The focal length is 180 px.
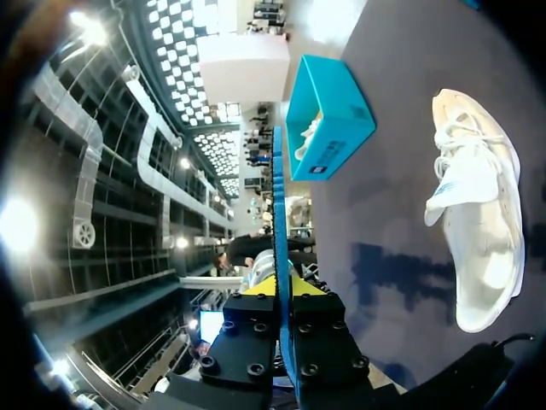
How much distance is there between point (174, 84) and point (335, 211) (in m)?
7.37

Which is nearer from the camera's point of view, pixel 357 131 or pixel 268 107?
pixel 357 131

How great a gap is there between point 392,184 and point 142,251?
23.027ft

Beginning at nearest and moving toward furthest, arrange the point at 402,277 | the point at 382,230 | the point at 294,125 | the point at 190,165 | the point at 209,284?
the point at 402,277, the point at 382,230, the point at 294,125, the point at 209,284, the point at 190,165

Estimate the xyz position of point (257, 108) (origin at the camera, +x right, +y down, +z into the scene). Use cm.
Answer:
(-116.8, -425.3, 667.2)

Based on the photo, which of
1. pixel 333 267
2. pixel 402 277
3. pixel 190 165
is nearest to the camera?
pixel 402 277

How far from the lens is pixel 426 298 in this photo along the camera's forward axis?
0.731 ft

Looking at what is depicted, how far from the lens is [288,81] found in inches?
168.57

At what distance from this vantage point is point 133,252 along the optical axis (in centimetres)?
426.1

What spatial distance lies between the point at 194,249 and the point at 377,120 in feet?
28.61

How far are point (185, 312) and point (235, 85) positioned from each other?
30.886 ft

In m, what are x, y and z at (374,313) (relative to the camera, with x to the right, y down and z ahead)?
(0.241, 0.276, 0.380)

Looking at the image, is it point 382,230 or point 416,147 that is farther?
point 382,230

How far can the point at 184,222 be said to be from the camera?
7.24m

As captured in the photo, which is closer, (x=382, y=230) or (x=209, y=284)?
(x=382, y=230)

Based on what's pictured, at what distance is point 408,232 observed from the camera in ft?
0.96

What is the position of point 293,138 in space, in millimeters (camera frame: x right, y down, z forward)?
(38, -300, 718)

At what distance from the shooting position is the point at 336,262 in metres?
0.65

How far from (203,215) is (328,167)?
8390mm

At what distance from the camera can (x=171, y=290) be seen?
17.864 feet

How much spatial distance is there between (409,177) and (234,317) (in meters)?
0.36

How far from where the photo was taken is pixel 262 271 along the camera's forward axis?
1.054 ft

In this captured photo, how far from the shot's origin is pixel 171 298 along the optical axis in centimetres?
606.4
